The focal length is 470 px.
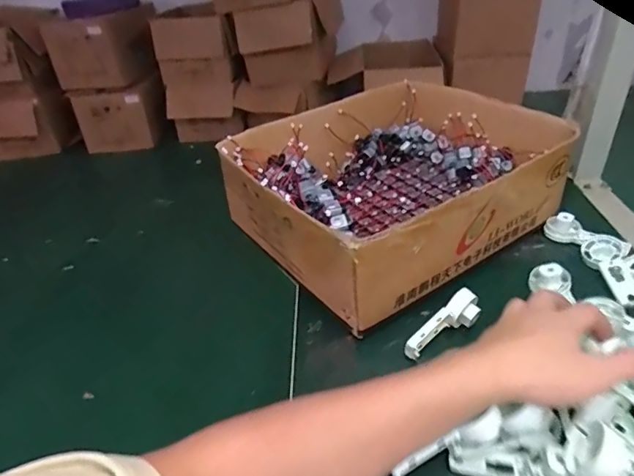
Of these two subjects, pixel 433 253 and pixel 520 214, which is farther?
pixel 520 214

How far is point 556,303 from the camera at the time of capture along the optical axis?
15.39 inches

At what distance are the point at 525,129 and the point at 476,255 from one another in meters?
0.208

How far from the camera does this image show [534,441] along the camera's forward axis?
0.356 meters

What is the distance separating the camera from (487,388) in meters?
0.317

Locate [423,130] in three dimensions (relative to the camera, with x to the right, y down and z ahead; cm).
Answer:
(16.0, -16.1, 70.4)

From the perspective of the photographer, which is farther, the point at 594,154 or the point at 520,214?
the point at 594,154

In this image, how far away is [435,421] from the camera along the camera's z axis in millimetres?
320

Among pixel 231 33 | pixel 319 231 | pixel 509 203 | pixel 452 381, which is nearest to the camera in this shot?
pixel 452 381

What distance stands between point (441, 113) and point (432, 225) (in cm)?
31.7

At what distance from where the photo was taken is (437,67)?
8.236ft

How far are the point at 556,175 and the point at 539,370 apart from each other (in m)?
0.306

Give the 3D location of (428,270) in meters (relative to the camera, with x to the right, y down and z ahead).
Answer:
(0.113, 0.033, 0.476)

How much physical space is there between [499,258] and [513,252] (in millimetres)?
19

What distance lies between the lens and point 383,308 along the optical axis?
1.524 feet

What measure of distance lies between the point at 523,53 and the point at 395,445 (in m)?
2.695

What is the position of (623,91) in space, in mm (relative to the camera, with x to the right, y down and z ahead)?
(404, -194, 619)

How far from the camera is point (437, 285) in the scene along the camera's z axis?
0.504 metres

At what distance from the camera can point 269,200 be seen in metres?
0.493

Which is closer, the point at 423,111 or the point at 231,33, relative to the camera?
the point at 423,111

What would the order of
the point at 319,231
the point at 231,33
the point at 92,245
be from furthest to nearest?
the point at 231,33
the point at 92,245
the point at 319,231

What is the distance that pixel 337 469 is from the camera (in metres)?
0.301

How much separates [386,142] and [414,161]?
5.5 cm
